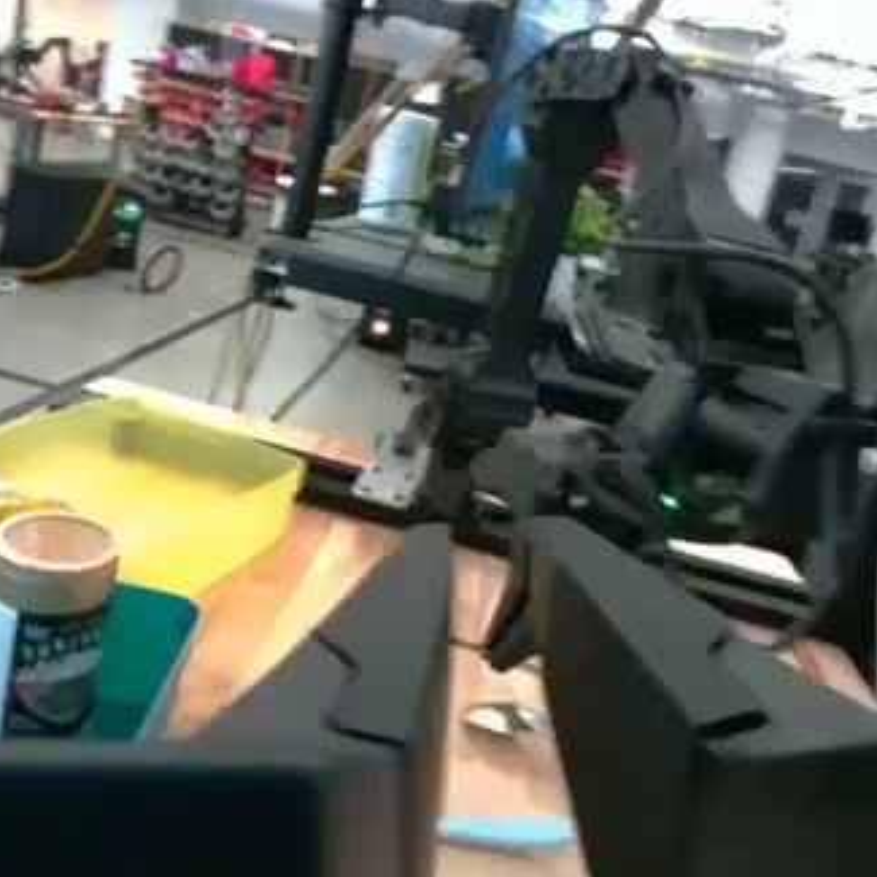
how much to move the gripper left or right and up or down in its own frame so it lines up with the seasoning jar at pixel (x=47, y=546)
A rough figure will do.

Left 18 centimeters / down 15 centimeters.

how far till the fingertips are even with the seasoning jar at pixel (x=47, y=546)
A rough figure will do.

26 centimeters.

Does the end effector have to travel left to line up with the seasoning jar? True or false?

True.

